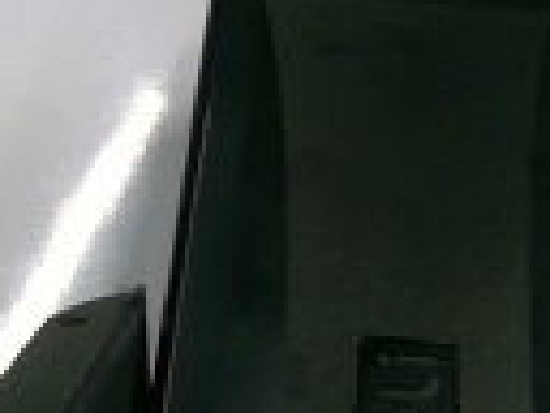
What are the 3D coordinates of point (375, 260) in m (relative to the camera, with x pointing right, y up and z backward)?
(0.009, -0.005, -0.086)

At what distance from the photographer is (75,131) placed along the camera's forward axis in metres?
0.14

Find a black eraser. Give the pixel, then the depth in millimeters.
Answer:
(397, 174), 92 millimeters

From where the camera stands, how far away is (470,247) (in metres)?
0.09

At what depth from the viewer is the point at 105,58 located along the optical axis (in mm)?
149

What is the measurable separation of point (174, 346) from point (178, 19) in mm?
84

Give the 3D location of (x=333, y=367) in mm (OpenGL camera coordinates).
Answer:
(5, -14, -80)

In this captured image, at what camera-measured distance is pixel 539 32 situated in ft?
0.34

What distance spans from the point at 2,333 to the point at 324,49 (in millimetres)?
56

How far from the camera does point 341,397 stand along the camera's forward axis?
0.256ft

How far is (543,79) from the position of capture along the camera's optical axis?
10.0 cm

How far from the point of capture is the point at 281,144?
9.4 centimetres

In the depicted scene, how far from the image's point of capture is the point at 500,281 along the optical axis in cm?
8.5

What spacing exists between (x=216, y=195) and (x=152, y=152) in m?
0.05
